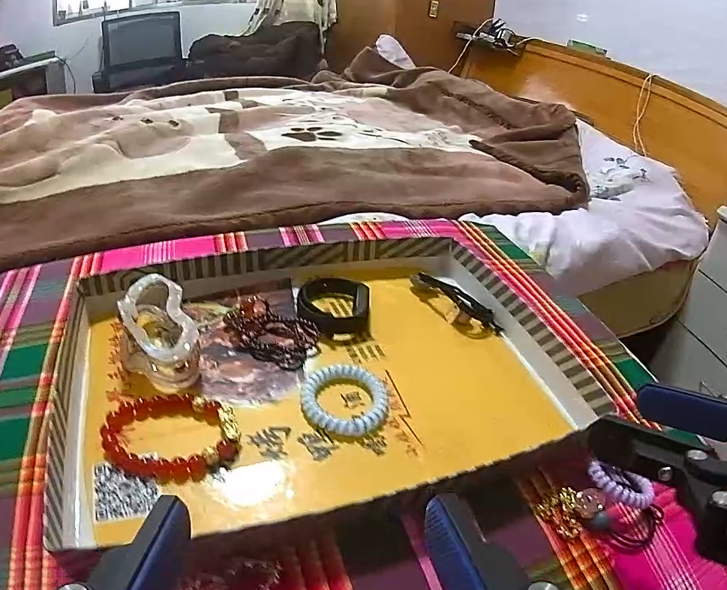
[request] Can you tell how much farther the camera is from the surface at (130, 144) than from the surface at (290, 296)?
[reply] 17.6 inches
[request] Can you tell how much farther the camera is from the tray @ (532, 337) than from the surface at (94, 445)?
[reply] 4.5 inches
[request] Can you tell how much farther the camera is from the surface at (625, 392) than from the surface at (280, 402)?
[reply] 2.4 inches
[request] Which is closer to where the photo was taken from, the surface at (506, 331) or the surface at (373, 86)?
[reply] the surface at (506, 331)
